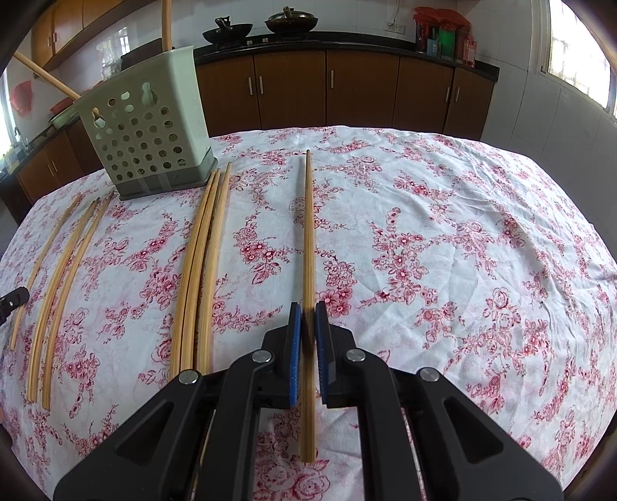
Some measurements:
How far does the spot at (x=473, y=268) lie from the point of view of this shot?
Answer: ~5.8 in.
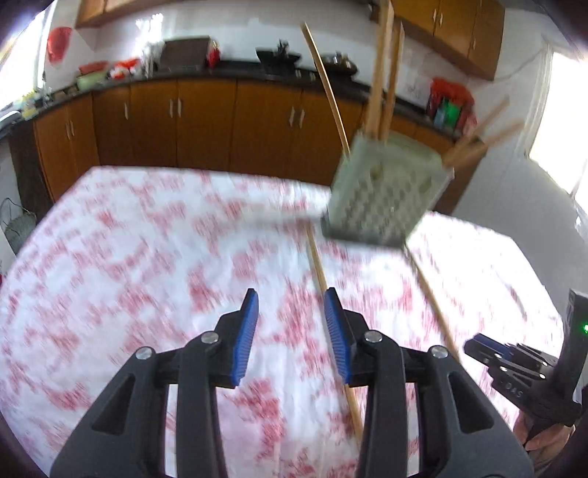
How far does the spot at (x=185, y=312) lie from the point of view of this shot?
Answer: ~7.2 in.
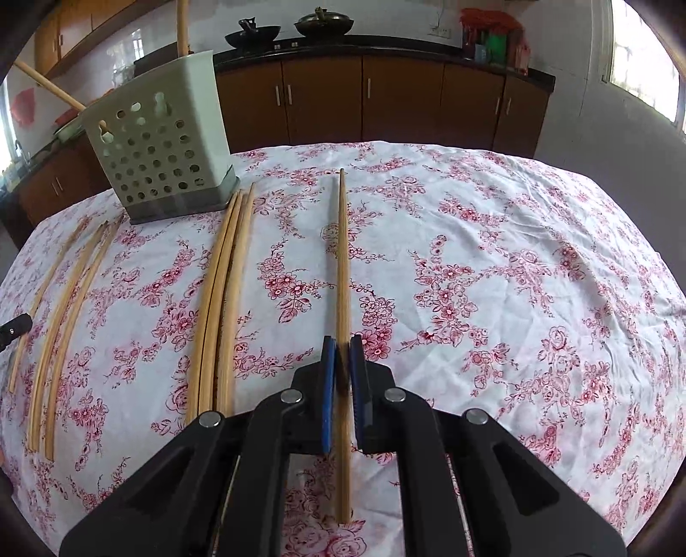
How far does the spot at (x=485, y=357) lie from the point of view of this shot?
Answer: ~4.9 in.
